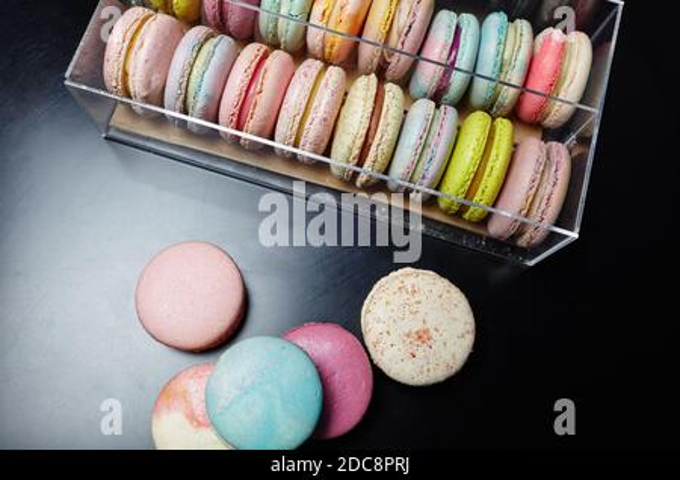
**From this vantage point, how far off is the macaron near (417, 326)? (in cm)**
41.8 centimetres

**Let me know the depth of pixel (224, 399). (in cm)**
38.6 centimetres

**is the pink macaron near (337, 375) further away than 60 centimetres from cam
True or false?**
false

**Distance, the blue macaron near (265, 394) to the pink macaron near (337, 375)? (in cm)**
3.5 centimetres

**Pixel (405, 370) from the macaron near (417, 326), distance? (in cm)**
1.8 centimetres

